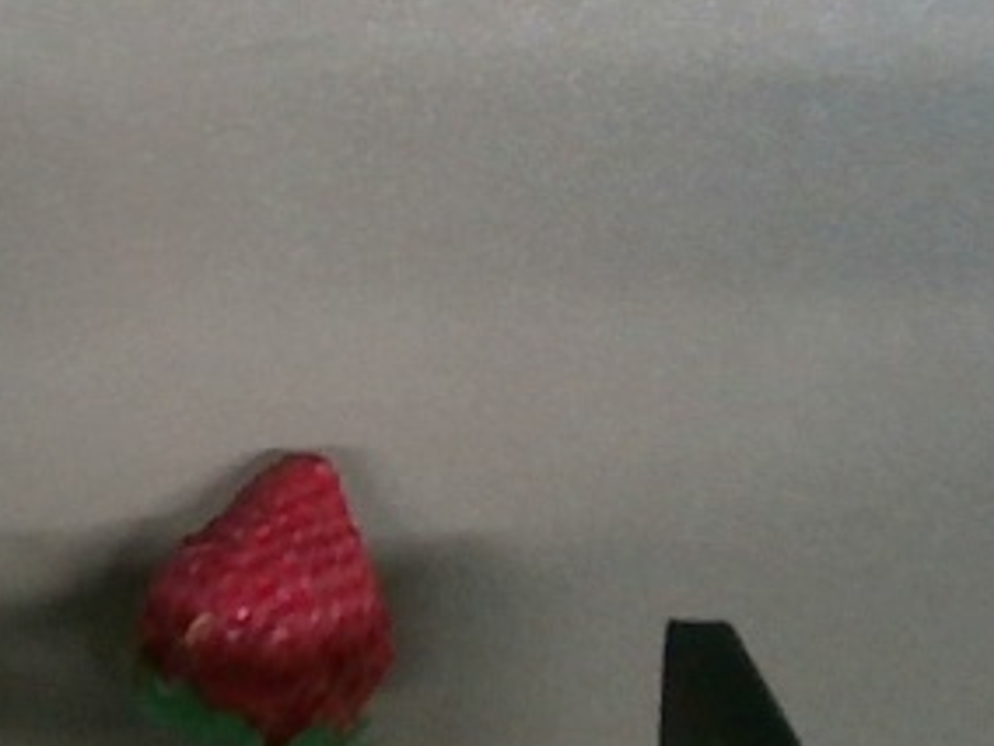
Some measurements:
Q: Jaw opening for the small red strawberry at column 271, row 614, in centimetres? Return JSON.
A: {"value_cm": 3.0}
